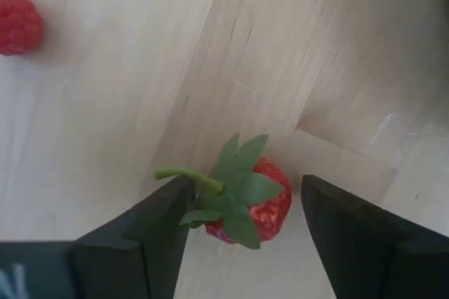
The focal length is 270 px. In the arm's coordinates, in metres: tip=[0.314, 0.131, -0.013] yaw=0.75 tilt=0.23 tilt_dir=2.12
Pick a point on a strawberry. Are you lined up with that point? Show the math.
Strawberry: at (248, 203)
Spot straight below the gripper: (243, 195)
Gap right in the picture ≈ -0.001 m
Gap up in the picture ≈ 0.001 m
Picture right, in the arm's axes = (cos(yaw), sin(yaw)) = (cos(0.75), sin(0.75)) = (0.732, 0.682)
Picture up, in the arm's axes = (-sin(yaw), cos(yaw)) = (-0.682, 0.732)
Move = gap right × picture right + gap up × picture up = -0.001 × (0.732, 0.682) + 0.001 × (-0.682, 0.732) = (-0.001, 0.000) m
New position = tip + move = (0.314, 0.131) + (-0.001, 0.000) = (0.313, 0.131) m
Distance to move = √((-0.001)² + 0.000²) = 0.001 m
Lined up (within 0.02 m)? 0.001 < 0.02, so yes
